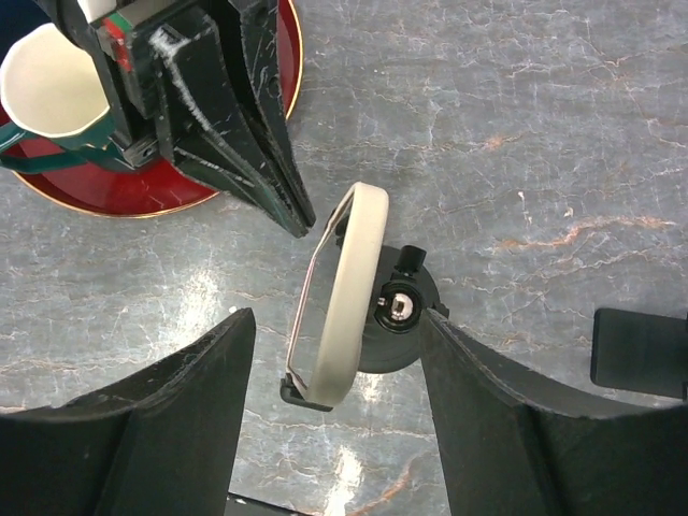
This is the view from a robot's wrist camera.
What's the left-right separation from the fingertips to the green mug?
Left 193 mm.
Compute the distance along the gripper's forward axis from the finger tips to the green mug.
Around 187 mm.
